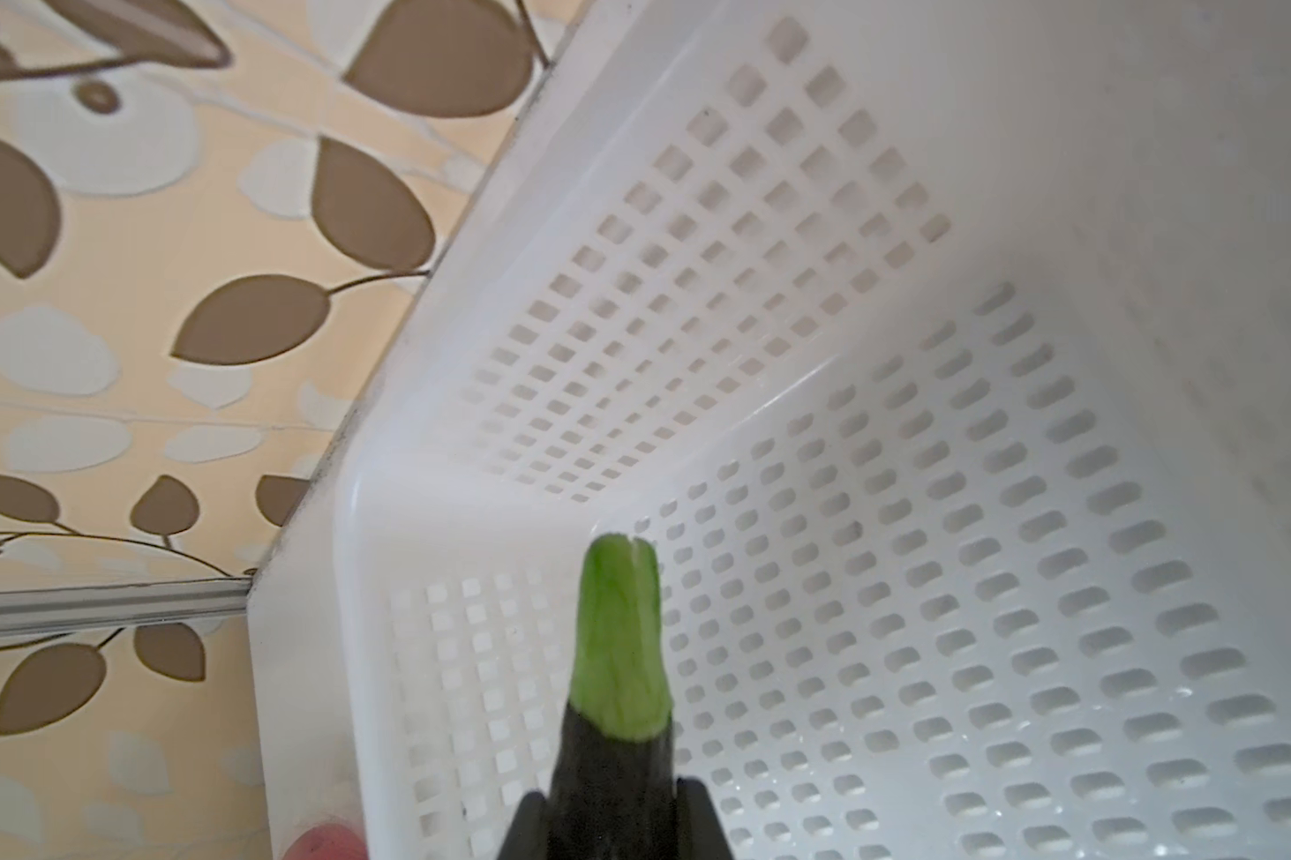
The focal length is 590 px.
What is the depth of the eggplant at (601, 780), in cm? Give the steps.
Real span ≈ 1.7 cm
Edges: (552, 781), (673, 779)
Span in the image = √((673 - 552)² + (781 - 779)²) = 121 px
Depth = focal length × real span / span in the image = 590 × 1.7 / 121 = 8.3 cm
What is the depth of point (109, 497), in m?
0.53
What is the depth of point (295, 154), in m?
0.34
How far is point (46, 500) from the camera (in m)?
0.51
